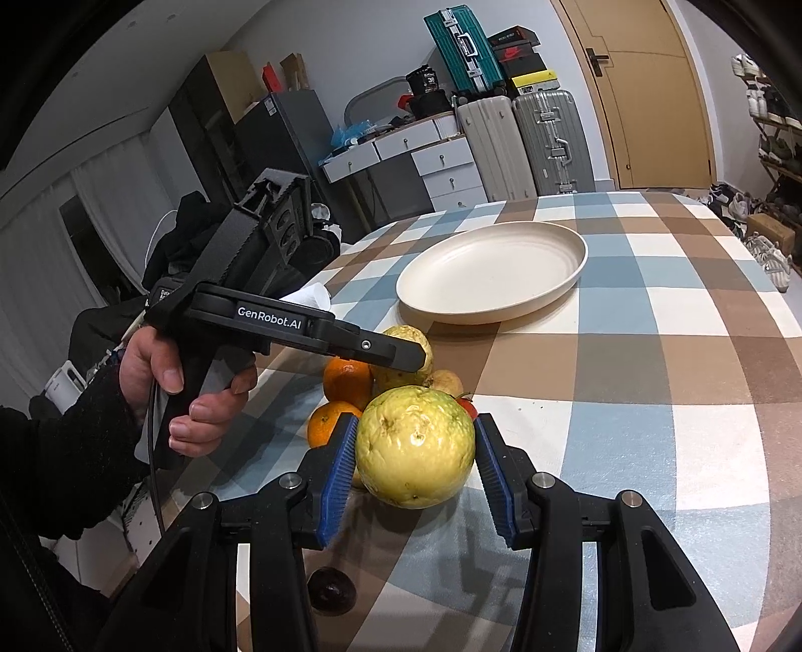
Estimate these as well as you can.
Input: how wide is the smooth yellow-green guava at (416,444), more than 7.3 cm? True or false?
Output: False
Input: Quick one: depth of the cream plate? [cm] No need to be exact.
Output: 32
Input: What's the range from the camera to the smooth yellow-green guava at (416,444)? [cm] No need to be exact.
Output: 10
